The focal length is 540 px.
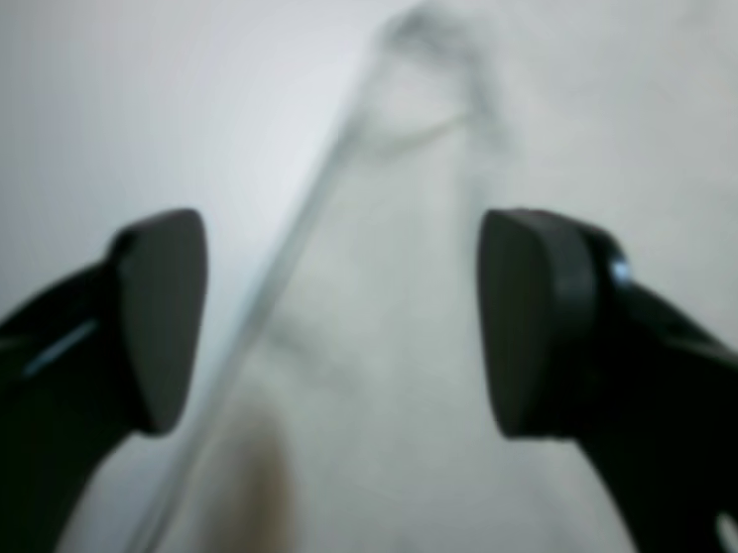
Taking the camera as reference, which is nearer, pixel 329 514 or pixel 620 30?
pixel 329 514

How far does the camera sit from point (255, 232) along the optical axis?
0.225m

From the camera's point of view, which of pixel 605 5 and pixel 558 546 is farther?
pixel 605 5

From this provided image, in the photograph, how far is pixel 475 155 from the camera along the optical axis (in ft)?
0.866

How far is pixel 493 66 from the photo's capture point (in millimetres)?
281

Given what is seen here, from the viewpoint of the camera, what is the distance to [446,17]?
282mm

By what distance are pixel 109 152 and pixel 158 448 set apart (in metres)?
0.119

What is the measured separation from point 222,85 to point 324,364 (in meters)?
0.131

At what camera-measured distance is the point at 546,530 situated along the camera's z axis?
0.751ft

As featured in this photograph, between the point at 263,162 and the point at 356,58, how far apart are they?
2.88 inches

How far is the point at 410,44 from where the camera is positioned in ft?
0.890

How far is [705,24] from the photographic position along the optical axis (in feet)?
1.102

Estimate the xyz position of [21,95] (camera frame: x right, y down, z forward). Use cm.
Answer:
(-14.1, -7.3, 21.2)

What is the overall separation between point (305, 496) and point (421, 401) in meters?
0.060

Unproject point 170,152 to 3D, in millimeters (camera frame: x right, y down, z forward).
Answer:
(-83, -52, 223)

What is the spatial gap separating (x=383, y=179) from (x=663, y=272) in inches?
5.92

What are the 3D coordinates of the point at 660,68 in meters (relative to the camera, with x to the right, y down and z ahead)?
(0.167, -0.120, 0.315)

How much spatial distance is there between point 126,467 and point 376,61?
20.9cm

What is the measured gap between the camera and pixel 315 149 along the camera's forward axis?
24.2 cm

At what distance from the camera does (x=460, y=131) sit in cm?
26.5
